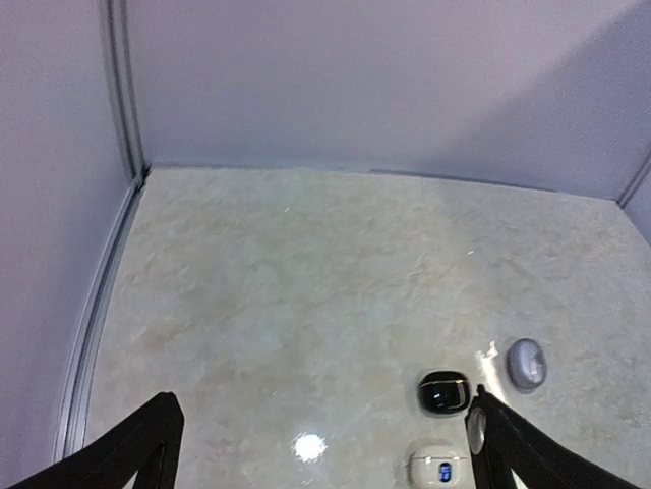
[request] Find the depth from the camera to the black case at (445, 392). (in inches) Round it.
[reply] ~12 inches
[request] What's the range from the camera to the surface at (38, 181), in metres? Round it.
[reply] ~0.26 metres
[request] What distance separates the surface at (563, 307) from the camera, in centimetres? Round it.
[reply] ~43 centimetres
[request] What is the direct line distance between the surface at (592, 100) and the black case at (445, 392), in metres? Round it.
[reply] ~0.64 metres
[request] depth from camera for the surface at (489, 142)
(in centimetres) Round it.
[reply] ~58 centimetres
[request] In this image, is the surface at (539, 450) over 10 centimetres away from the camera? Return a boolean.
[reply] false
